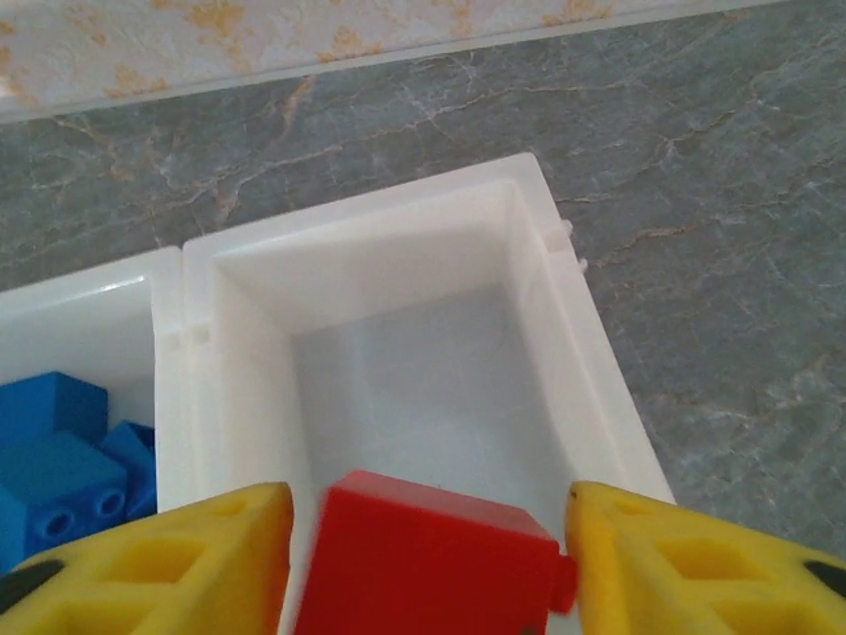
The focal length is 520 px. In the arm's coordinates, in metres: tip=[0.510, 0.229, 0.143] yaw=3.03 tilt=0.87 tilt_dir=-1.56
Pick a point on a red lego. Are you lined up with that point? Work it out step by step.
Red lego: pixel (430, 549)
Going straight down, the gripper lands at: (430, 507)
Gap right in the picture ≈ 0.002 m
Gap up in the picture ≈ -0.007 m
Picture right, in the arm's axes = (cos(yaw), sin(yaw)) = (cos(3.03), sin(3.03)) = (-0.994, 0.111)
Picture up, in the arm's axes = (-sin(yaw), cos(yaw)) = (-0.111, -0.994)
Move = gap right * picture right + gap up * picture up = 0.002 * (-0.994, 0.111) + (-0.007) * (-0.111, -0.994) = (-0.001, 0.007) m
Target = tip + move = (0.510, 0.229) + (-0.001, 0.007) = (0.509, 0.236) m
Length of the move = sqrt((-0.001)^2 + 0.007^2) = 0.007 m
Lined up (within 0.02 m)? 0.007 < 0.02, so yes
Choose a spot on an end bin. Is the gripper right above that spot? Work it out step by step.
End bin: pixel (384, 265)
Going straight down, the gripper lands at: (430, 507)
Gap right in the picture ≈ -0.026 m
Gap up in the picture ≈ 0.088 m
Picture right, in the arm's axes = (cos(yaw), sin(yaw)) = (cos(3.03), sin(3.03)) = (-0.994, 0.111)
Picture up, in the arm's axes = (-sin(yaw), cos(yaw)) = (-0.111, -0.994)
Move = gap right * picture right + gap up * picture up = -0.026 * (-0.994, 0.111) + 0.088 * (-0.111, -0.994) = (0.016, -0.090) m
Target = tip + move = (0.510, 0.229) + (0.016, -0.090) = (0.526, 0.139) m
Length of the move = sqrt(0.016^2 + (-0.090)^2) = 0.091 m
Lined up (within 0.02 m)? 0.091 >= 0.02, so no
